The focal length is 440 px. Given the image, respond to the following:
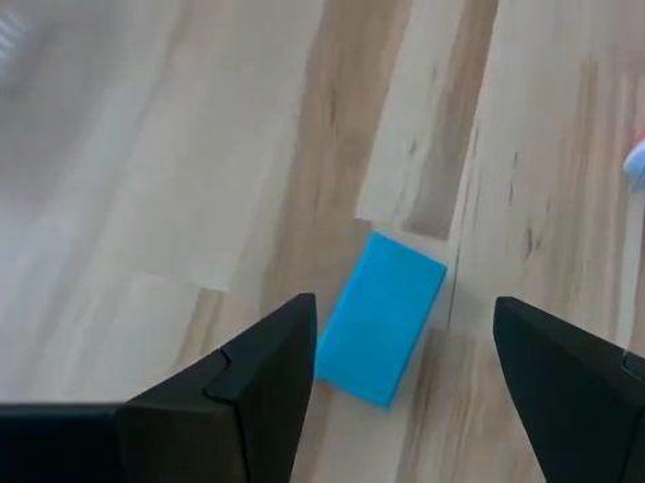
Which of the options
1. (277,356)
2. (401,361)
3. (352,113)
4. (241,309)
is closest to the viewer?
(277,356)

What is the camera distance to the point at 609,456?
60 millimetres

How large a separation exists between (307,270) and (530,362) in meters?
0.119

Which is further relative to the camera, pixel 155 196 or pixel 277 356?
pixel 155 196

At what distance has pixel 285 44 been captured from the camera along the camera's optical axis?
8.64 inches

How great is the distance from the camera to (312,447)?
17.3 centimetres

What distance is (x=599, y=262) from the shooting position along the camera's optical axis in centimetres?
18.5

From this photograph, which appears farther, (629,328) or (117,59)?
(117,59)

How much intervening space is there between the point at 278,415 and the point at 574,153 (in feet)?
0.625

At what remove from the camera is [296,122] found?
20.9 cm

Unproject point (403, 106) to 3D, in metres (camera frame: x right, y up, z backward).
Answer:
(0.040, 0.065, -0.208)

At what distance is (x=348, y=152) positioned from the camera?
204 mm

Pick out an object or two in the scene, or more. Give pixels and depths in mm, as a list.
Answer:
- teal block (380, 319): 170 mm

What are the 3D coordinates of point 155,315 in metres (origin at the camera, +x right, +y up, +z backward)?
(-0.070, -0.031, -0.189)

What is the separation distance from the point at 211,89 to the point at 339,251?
10.1 cm

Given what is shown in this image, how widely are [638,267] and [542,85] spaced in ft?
0.327

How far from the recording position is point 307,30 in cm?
22.1

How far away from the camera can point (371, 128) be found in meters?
0.206
